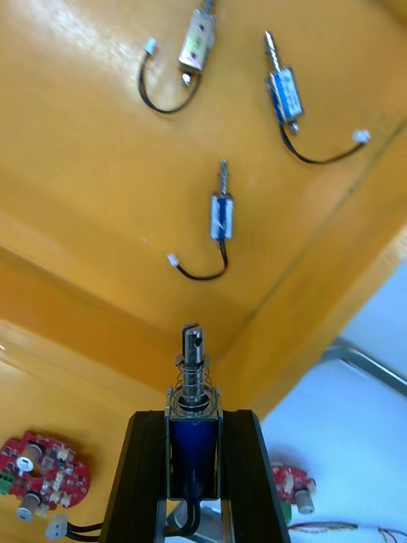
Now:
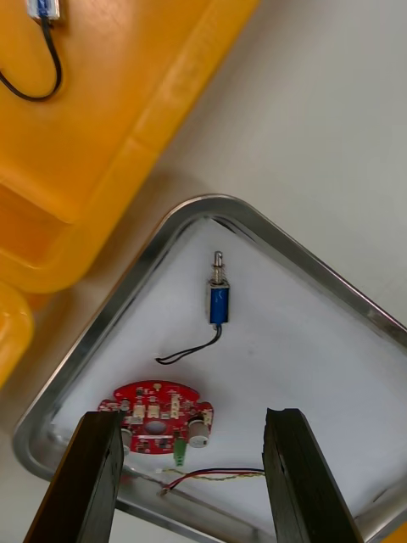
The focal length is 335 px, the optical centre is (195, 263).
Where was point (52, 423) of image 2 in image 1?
hidden
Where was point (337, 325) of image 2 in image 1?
out of view
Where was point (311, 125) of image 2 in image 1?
out of view
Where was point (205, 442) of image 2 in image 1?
[312, 510]
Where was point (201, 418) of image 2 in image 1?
[306, 489]
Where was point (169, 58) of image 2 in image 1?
[302, 246]
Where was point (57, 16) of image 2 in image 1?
[230, 238]
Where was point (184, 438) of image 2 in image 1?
[290, 503]
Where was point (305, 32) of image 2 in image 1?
out of view
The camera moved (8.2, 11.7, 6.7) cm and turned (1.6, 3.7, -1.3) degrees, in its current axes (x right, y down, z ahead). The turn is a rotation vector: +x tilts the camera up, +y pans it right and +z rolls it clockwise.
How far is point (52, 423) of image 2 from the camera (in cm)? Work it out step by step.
Same point in image 1: hidden, so can't triangulate
Depth ≈ 27.0 cm
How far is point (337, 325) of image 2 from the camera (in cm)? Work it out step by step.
Same point in image 1: out of view, so can't triangulate
Depth ≈ 26.8 cm
